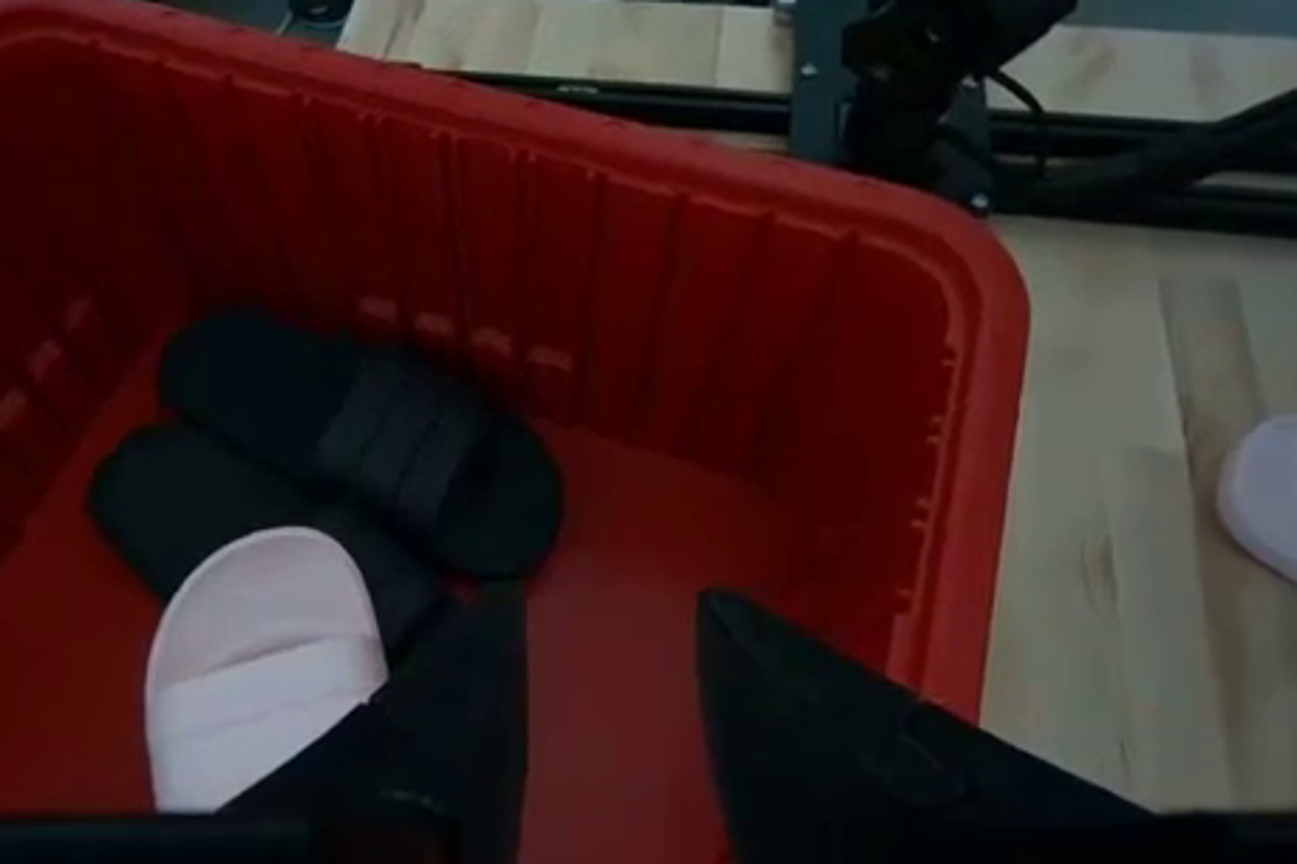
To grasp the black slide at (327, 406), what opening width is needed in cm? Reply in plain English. The width of the black slide at (327, 406) is 8.1 centimeters.
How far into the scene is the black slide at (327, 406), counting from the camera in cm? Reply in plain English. The black slide at (327, 406) appears at a camera distance of 47.1 centimeters.
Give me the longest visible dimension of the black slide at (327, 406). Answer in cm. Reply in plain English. Physically, the black slide at (327, 406) is about 23.4 centimeters in length.
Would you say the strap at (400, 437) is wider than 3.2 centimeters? Yes
